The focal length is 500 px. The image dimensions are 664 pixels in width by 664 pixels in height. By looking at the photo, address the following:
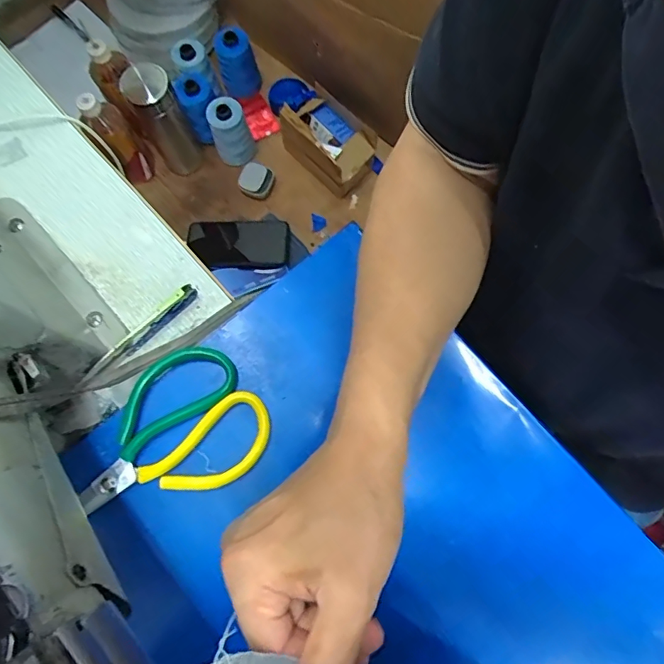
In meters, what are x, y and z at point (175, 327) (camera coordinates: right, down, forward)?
(-0.134, -0.004, 0.426)

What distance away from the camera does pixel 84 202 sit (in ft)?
1.50

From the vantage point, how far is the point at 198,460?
37.8cm

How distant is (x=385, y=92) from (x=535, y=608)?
0.68 m

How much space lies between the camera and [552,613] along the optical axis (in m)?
0.38

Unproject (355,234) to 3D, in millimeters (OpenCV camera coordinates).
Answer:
(20, -81, 415)

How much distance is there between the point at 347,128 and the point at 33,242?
549mm

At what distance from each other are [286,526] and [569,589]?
28.2 cm

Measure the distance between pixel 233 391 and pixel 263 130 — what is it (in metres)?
0.65

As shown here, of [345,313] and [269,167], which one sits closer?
[345,313]

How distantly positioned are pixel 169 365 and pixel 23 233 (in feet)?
0.62

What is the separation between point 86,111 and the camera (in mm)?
698

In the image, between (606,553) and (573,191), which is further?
(606,553)

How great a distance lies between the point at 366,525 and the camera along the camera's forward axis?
9.14 inches

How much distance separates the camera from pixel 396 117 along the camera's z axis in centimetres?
77.9

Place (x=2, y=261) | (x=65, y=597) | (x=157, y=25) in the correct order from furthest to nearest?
(x=157, y=25) → (x=2, y=261) → (x=65, y=597)

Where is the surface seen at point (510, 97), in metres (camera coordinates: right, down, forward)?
(0.093, -0.122, 0.260)

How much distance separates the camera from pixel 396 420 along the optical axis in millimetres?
261

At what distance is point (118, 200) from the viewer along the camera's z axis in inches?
18.03

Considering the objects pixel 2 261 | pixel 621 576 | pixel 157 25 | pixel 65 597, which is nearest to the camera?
pixel 65 597

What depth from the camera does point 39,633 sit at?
8.64 inches

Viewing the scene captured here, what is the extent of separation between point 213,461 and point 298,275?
0.16m
